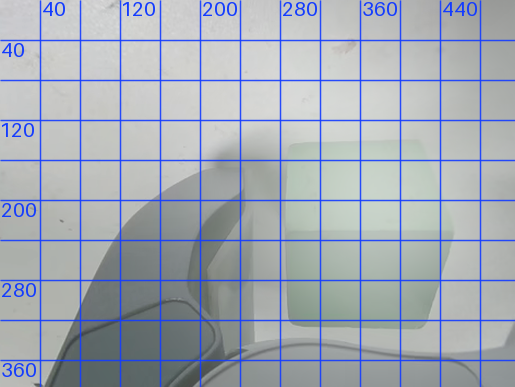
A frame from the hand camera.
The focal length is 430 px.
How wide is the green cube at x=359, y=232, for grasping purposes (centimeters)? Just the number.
3.7
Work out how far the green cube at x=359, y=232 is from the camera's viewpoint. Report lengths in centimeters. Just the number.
9.7
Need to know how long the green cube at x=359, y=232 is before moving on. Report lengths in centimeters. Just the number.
5.3
